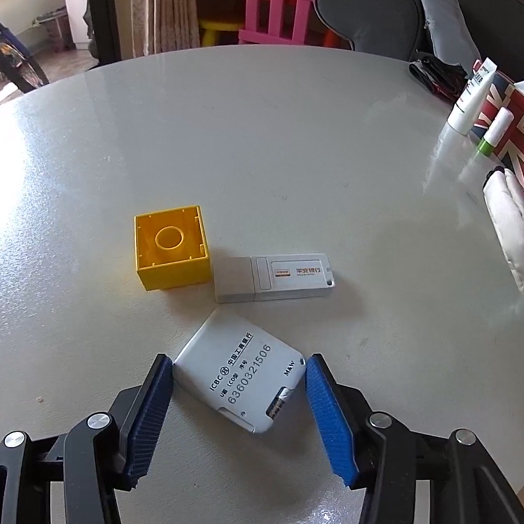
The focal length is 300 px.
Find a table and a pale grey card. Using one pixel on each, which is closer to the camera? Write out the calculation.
Table: pixel (285, 153), depth ≈ 19.7 cm
Pale grey card: pixel (244, 378), depth ≈ 11.8 cm
Depths: 11.8 < 19.7
Closer to the camera: pale grey card
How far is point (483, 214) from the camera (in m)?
0.19
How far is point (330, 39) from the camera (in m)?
0.71
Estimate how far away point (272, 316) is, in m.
0.14
